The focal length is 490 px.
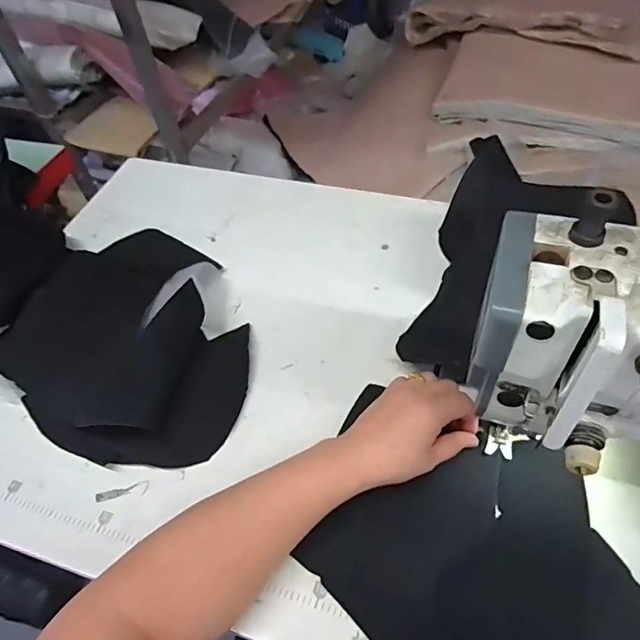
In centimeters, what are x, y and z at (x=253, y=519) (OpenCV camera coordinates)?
(-4.7, 14.2, 34.5)

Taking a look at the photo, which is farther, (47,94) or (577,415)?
(47,94)

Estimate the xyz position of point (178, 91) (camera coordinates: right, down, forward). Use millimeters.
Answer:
(-305, -494, 1094)

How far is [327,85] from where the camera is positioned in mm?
1938

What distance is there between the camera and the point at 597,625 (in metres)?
0.33

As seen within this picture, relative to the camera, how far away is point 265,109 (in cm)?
176.0

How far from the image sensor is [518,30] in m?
1.47

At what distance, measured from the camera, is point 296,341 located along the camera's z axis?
52.1cm

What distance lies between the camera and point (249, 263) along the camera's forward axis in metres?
0.61

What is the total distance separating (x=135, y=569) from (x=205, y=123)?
1.01 meters

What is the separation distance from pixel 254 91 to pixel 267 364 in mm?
1499

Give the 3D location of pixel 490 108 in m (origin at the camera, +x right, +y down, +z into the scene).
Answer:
(0.484, -0.597, 1.396)

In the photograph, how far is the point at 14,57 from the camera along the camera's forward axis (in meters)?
1.07

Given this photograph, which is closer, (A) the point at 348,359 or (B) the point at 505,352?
(B) the point at 505,352

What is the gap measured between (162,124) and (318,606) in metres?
1.00

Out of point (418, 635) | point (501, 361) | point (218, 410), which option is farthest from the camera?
point (218, 410)

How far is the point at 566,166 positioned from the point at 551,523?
126.1 cm

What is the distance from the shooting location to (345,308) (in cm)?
54.9

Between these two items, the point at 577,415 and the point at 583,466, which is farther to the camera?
the point at 583,466

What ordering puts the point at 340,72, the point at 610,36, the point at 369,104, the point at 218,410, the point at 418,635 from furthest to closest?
the point at 340,72
the point at 369,104
the point at 610,36
the point at 218,410
the point at 418,635

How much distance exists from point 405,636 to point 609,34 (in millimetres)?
1656

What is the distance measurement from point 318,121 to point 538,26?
749 millimetres

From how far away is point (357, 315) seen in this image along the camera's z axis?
54.0cm
